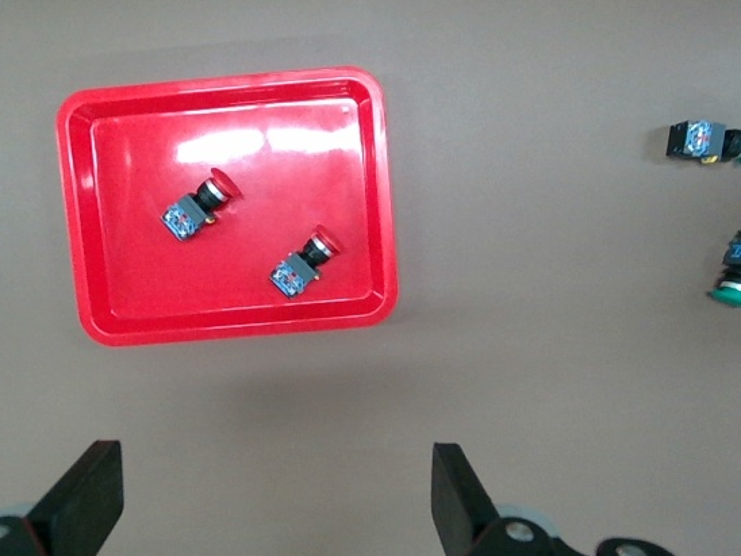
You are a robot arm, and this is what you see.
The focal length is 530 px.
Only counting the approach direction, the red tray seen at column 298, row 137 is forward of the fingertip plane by 40 cm.
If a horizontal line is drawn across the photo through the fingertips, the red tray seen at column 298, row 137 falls above it.
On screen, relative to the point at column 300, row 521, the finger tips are higher.
